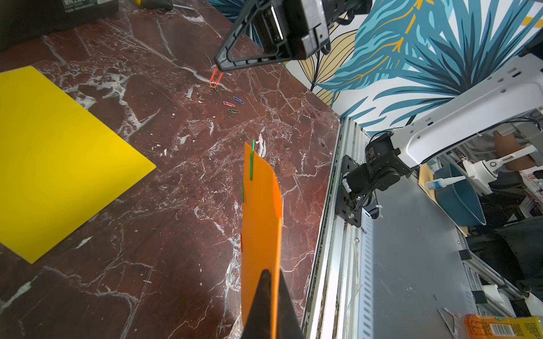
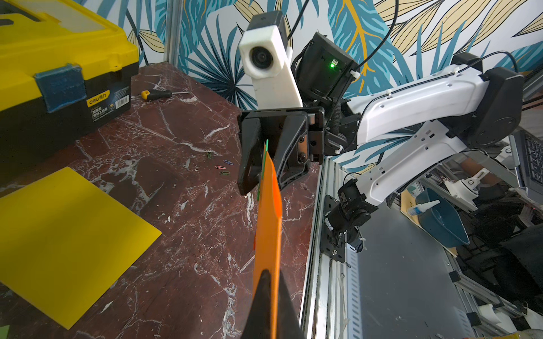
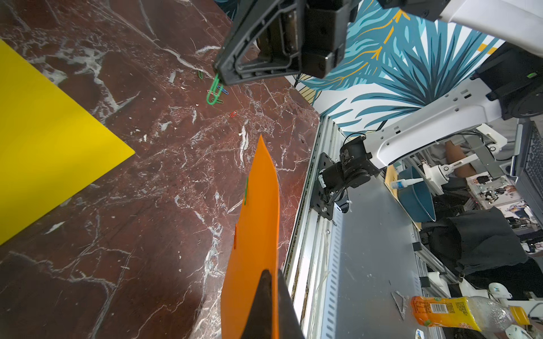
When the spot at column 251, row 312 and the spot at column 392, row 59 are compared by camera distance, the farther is the spot at column 392, row 59.
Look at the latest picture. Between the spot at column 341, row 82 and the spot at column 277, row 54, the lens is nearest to the spot at column 277, row 54.
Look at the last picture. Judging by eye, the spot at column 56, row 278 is 18.8 centimetres from the camera.
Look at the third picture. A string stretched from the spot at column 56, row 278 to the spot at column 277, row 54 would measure 29.5 centimetres.
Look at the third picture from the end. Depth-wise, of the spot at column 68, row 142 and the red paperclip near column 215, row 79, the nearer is the spot at column 68, row 142.
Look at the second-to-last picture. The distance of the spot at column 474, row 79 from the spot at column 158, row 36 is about 85.8 centimetres.
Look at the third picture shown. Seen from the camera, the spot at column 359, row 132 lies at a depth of 75.1 centimetres.
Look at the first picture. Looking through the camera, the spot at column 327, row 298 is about 32.2 centimetres away.
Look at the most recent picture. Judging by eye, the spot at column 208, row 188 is 32.3 centimetres from the camera.
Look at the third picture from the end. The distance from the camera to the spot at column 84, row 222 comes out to 21.8 centimetres.
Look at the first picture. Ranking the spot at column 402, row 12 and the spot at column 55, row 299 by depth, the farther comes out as the spot at column 402, row 12.
